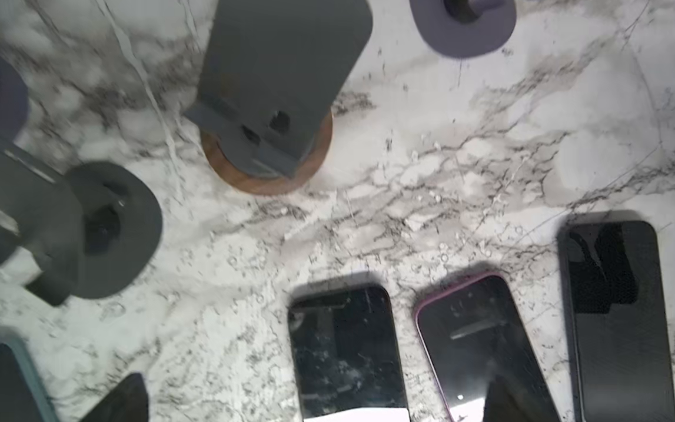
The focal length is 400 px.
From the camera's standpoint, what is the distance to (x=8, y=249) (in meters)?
0.194

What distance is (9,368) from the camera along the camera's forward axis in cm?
24.0

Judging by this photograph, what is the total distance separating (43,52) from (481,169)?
1.035ft

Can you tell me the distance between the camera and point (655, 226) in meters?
0.316

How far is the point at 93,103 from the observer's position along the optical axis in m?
0.252

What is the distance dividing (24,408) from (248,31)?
0.255m

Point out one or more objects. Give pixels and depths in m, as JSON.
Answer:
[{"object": "marble desk", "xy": [587, 86], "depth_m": 0.306}, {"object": "black phone", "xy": [344, 342], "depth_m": 0.272}]

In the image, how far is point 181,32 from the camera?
0.853ft

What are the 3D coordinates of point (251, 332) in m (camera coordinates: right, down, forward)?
(-0.058, 0.075, 0.271)

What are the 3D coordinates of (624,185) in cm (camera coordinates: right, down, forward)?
(21.2, -2.0, 31.2)

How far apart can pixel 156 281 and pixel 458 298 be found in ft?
0.665

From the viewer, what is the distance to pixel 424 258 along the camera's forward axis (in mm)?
289

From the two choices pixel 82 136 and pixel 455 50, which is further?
pixel 455 50

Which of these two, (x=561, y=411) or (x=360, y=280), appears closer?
(x=360, y=280)

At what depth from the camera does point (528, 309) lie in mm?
302

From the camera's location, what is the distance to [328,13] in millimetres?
154

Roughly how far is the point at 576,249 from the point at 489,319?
79 millimetres
